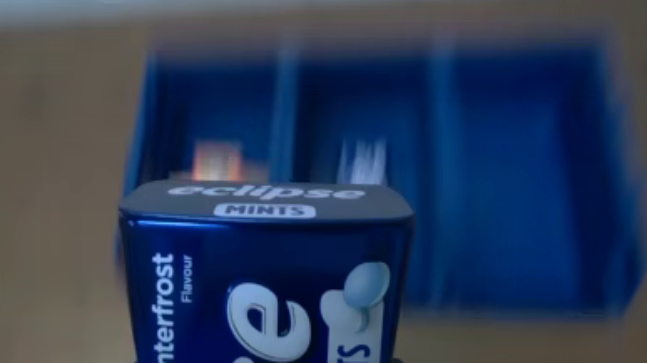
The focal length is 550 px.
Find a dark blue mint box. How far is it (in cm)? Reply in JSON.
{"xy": [261, 350], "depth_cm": 6.5}
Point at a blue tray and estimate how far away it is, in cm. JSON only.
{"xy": [495, 117], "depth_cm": 40.5}
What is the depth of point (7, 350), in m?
0.388
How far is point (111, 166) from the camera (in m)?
0.440
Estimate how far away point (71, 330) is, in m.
0.389
